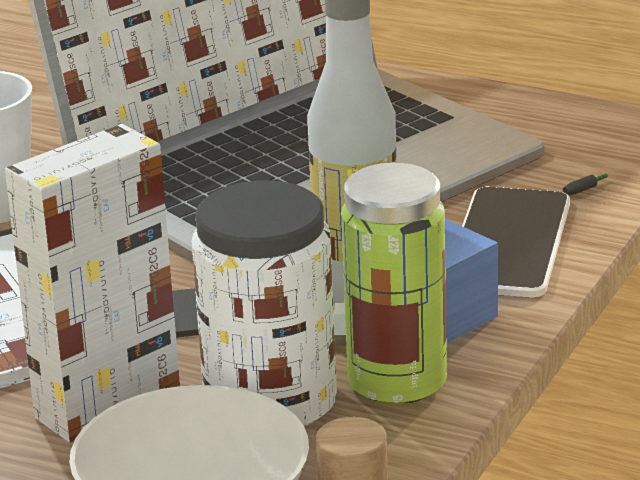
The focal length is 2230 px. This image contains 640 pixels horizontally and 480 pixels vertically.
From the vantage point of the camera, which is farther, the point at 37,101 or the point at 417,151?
the point at 37,101

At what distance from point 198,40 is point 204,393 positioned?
1.480ft

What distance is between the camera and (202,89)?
177.9 cm

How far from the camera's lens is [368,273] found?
1.400m

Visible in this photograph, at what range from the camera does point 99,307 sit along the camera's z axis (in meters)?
1.400

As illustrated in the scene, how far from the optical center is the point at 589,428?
2164mm

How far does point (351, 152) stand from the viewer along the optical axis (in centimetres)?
149.5

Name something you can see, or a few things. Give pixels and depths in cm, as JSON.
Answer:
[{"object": "phone", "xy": [520, 234], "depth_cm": 162.7}, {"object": "jar", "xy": [266, 295], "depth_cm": 136.8}]

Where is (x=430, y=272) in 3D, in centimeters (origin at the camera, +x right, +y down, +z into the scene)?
(7.0, 2.1, 140.5)

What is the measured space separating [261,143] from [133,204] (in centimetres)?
38.8

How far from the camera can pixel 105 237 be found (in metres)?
1.383

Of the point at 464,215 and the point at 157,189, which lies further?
the point at 464,215

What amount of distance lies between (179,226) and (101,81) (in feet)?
0.481

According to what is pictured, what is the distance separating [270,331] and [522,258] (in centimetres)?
28.1

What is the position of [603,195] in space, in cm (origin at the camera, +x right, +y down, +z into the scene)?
(21.6, -3.4, 169.3)

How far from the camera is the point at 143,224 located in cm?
139.9

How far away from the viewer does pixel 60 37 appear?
5.552ft
